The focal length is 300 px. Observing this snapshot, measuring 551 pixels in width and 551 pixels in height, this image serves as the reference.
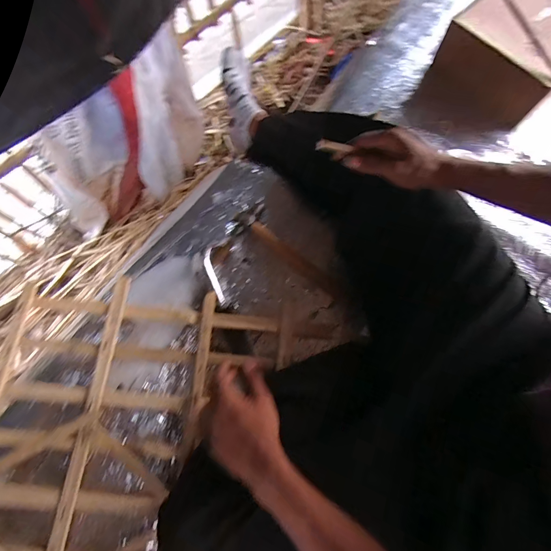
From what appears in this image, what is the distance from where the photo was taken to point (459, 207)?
18.02 inches

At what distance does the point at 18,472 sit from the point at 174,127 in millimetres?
1027

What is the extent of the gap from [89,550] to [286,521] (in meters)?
0.311

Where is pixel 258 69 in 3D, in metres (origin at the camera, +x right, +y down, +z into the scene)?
(-0.074, -0.904, 1.316)

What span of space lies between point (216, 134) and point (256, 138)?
0.630 metres

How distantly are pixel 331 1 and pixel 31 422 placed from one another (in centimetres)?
199.0

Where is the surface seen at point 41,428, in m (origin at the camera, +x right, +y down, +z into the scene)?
(-0.346, 0.227, 0.445)

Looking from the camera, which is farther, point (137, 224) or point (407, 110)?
point (137, 224)

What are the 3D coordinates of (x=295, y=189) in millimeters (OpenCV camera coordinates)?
(41, -180, 626)

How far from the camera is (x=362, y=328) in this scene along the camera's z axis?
1.663ft

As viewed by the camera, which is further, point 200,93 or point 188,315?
point 200,93

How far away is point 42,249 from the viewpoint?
1197 millimetres

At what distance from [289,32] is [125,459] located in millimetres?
1678

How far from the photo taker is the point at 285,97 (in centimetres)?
128.5

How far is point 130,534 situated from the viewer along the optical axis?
0.422 meters

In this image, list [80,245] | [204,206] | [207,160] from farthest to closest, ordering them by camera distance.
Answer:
[207,160]
[80,245]
[204,206]

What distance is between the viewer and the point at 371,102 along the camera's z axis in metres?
0.681

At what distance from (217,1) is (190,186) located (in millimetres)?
655

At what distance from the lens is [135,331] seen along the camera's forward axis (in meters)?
0.492

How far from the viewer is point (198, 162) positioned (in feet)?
4.161

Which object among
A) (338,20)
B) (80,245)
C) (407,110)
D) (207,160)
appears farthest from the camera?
(338,20)

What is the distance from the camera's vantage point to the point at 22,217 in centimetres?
108.5

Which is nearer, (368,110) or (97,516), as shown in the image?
(97,516)
